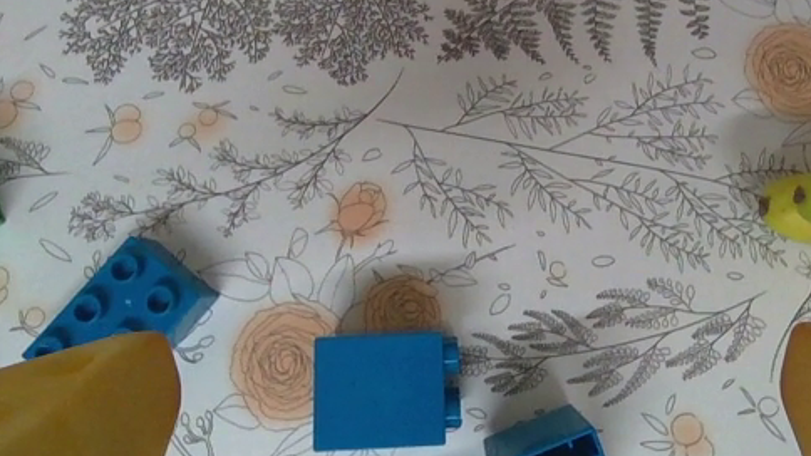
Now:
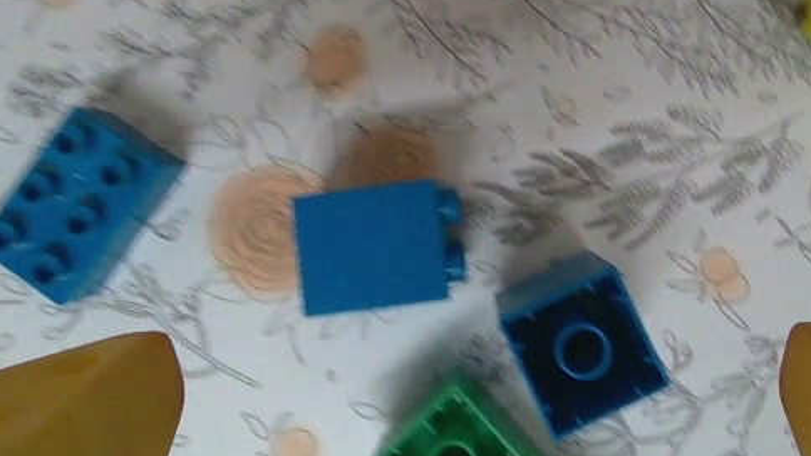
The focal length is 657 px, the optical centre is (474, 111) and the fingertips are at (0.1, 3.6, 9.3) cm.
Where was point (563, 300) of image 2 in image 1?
[545, 453]
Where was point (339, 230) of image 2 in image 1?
[353, 372]
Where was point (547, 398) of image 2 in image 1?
out of view
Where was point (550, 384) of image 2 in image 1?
out of view
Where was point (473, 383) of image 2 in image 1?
out of view
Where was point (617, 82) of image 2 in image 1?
[604, 252]
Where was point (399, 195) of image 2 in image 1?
[409, 344]
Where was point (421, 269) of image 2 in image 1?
[424, 415]
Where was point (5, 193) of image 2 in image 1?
[53, 308]
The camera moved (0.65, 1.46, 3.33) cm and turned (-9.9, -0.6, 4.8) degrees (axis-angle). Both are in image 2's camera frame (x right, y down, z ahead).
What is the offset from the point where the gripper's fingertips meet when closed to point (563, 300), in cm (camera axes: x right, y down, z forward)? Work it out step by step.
Match in image 1: (545, 453)
Lens distortion: small, but the point shifts too little to triangulate reliably
Depth ≈ 16.9 cm
Right of the camera = (x - centre x) × depth / focal length = (563 - 474) × 16.9 / 657 = 2.3 cm
Down from the camera = (y - centre y) × depth / focal length = (300 - 111) × 16.9 / 657 = 4.9 cm
From the fingertips = (right, down, depth) - fingertips = (2.3, 4.9, 16.9) - (0.1, 3.6, 9.3) = (2.2, 1.3, 7.6) cm
Is that point where the fingertips would close? no
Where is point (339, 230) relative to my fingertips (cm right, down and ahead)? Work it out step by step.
Match in image 1: (353, 372)
Lens distortion: small
Without the rotation = (353, 372) rotated by (9.9, 0.6, -4.8) degrees = (383, 256)
Parallax in x = 383 - 339 = 44 px
Pixels from centre = 383 - 474 = -91 px
Depth = (focal length × move right - pixels from centre × move ahead) / parallax = (657 × 0.65 - (-91) × 3.33) / 44 = (427.05 - (-303.03)) / 44 = 730.08 / 44 = 16.6 cm
Right of the camera = (x - centre x) × depth / focal length = (339 - 474) × 16.6 / 657 = -3.4 cm
Down from the camera = (y - centre y) × depth / focal length = (230 - 111) × 16.6 / 657 = 3.0 cm
From the fingertips = (right, down, depth) - fingertips = (-3.4, 3.0, 16.6) - (0.1, 3.6, 9.3) = (-3.5, -0.6, 7.3) cm
Is that point where the fingertips would close? no
